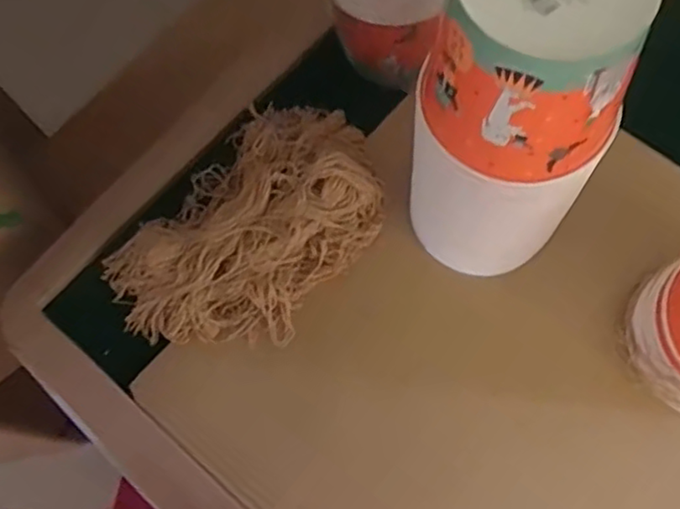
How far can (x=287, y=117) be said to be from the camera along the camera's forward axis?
764 millimetres

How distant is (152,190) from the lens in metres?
0.767

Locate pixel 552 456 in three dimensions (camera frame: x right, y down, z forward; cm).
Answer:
(25.6, 24.3, 75.6)

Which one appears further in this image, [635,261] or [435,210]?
[635,261]

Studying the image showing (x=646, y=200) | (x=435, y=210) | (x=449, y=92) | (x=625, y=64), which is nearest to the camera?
(x=625, y=64)

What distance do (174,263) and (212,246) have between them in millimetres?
45

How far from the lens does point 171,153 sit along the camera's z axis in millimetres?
763

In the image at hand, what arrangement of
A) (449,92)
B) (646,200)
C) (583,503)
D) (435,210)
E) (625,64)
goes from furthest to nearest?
(646,200)
(583,503)
(435,210)
(449,92)
(625,64)

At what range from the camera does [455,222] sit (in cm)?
63.9

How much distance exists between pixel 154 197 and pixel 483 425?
1.600 feet

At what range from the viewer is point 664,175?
2.560 ft

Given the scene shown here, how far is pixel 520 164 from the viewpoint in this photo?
0.479 m

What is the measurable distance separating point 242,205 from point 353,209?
0.399 feet

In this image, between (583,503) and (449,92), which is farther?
(583,503)

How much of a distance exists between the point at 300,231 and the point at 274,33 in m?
0.741

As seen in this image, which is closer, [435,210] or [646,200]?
[435,210]

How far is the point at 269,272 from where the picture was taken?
69.6cm

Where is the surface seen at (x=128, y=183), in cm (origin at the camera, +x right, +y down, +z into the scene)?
(-24.6, -8.3, 76.8)

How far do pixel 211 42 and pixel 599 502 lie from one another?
103.4cm

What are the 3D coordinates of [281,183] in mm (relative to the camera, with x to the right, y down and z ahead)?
(-62, -76, 694)

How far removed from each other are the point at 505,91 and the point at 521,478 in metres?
0.523

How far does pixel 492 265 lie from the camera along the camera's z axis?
25.81 inches

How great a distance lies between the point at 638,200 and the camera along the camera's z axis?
797mm
